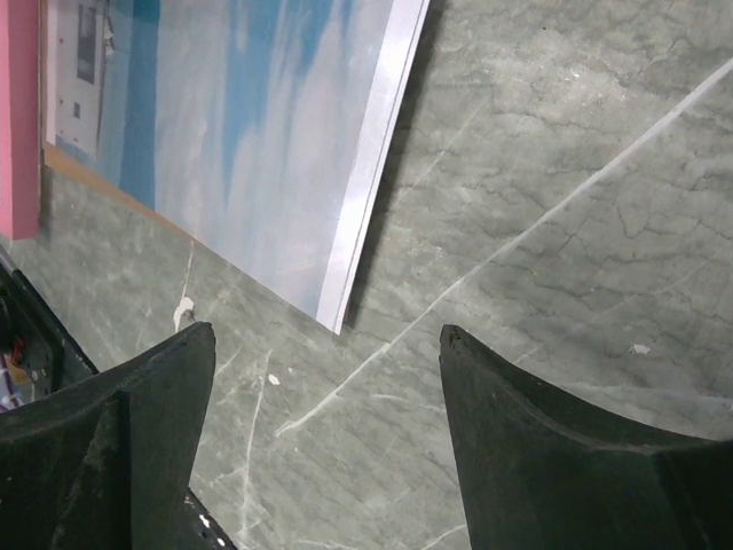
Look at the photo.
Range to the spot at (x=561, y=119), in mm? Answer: 151 mm.
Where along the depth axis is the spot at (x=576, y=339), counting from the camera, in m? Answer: 0.163 m.
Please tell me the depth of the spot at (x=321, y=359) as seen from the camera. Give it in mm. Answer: 235 mm.
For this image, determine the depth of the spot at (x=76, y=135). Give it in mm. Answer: 336 mm.
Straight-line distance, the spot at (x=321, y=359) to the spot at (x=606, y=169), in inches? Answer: 5.7 in.
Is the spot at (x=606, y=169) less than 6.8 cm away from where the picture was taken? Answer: No.
